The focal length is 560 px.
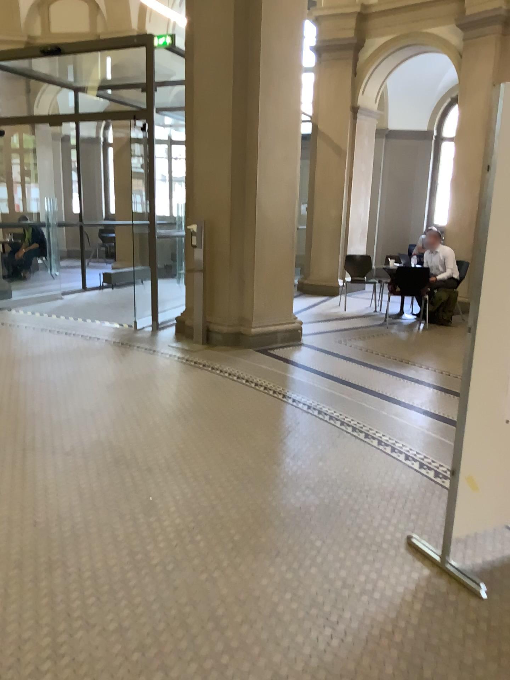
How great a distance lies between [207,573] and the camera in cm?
234

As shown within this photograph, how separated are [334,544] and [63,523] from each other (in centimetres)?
127

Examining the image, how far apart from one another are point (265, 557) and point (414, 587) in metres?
0.63

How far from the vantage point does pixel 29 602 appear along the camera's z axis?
214 centimetres

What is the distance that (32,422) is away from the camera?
12.7ft

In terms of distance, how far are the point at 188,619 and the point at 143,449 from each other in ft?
5.05

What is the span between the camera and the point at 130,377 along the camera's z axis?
16.1 ft

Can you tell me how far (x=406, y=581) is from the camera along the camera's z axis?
7.60 ft

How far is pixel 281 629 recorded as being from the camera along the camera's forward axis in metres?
2.04

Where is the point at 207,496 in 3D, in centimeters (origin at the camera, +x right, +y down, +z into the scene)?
(-26, 83, 296)

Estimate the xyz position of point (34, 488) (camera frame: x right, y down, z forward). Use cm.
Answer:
(-117, 80, 299)

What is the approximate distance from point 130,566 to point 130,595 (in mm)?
187

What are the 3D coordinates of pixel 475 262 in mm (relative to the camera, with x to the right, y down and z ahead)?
(863, -295, 2221)

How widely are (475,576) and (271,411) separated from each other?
2.08 metres

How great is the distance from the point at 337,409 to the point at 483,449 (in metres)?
1.99

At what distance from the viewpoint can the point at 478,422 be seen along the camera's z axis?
2301 millimetres

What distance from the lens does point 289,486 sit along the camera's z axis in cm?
310

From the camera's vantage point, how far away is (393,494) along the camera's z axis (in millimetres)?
3035
